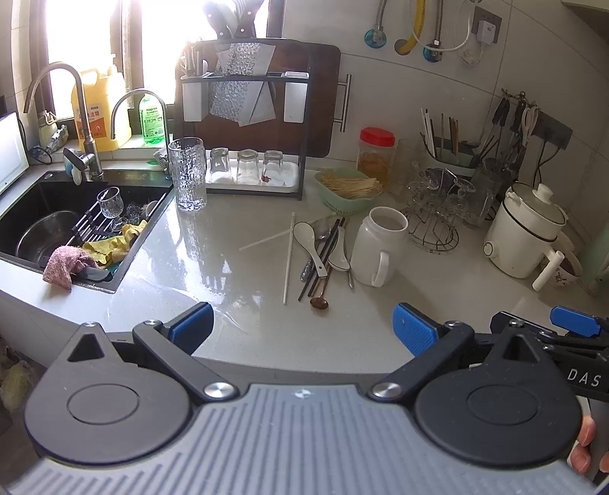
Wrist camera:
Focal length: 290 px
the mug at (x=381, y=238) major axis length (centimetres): 15
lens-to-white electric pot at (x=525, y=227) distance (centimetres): 49
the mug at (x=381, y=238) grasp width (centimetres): 9
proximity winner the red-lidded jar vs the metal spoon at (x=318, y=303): metal spoon
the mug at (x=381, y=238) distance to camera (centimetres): 45
